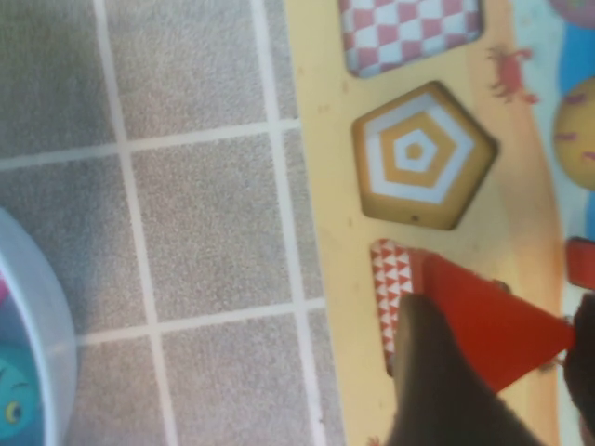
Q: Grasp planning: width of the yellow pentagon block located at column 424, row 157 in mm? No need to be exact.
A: 36
